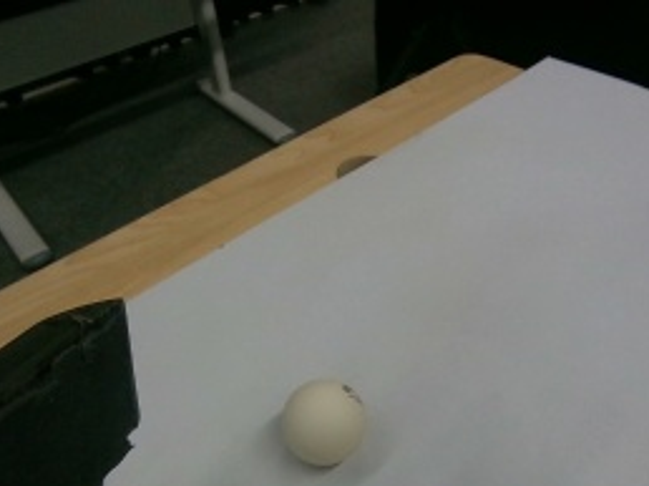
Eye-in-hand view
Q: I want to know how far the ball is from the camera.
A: 24.1 cm
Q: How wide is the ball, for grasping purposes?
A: 3.9 cm
